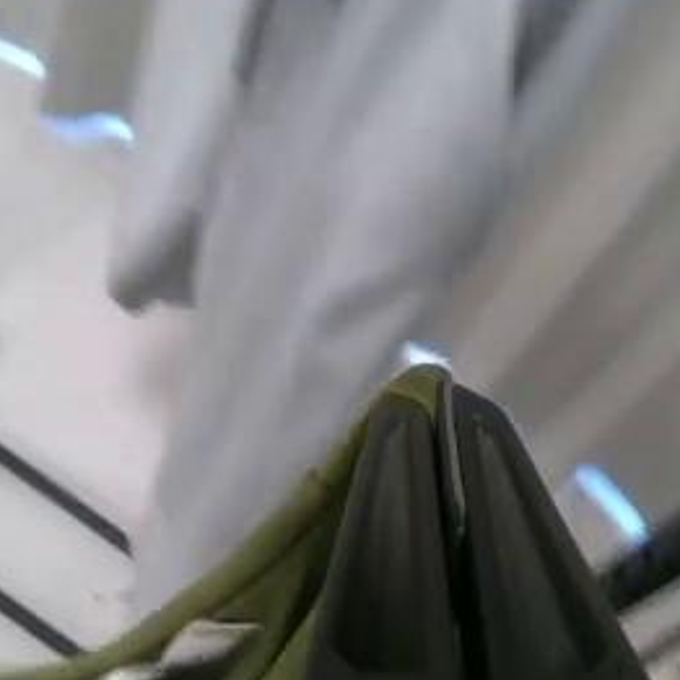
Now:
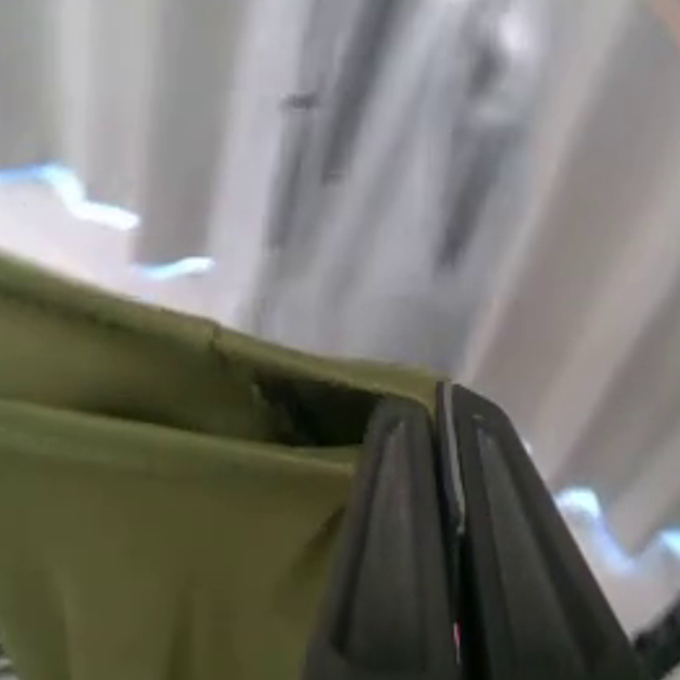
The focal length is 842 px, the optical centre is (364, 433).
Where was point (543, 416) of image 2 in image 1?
[468, 347]
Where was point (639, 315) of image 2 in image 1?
[592, 240]
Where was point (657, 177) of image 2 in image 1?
[634, 91]
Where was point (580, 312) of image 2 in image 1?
[527, 231]
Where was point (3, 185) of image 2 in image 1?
out of view
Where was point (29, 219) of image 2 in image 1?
out of view
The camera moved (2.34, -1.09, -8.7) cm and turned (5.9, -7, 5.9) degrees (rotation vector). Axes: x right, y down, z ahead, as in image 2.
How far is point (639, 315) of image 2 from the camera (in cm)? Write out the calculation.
Same point in image 1: (592, 240)
Lens distortion: small
Without the rotation = (592, 240) rotated by (-5.9, 7, -5.9) degrees = (683, 296)
Disparity in x = 683 - 639 = 44 px
Pixels from centre = 683 - 364 = 319 px
Depth = (focal length * move right - pixels from centre * move ahead) / disparity = (842 * 2.34 - 319 * (-8.7)) / 44 = (1970.28 - (-2775.3)) / 44 = 4745.58 / 44 = 107.9 cm
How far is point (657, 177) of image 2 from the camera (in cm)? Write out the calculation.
Same point in image 1: (634, 91)
Lens distortion: small
Without the rotation = (634, 91) rotated by (-5.9, 7, -5.9) degrees = (706, 145)
Disparity in x = 706 - 657 = 49 px
Pixels from centre = 706 - 364 = 342 px
Depth = (focal length * move right - pixels from centre * move ahead) / disparity = (842 * 2.34 - 342 * (-8.7)) / 49 = (1970.28 - (-2975.4)) / 49 = 4945.68 / 49 = 100.9 cm
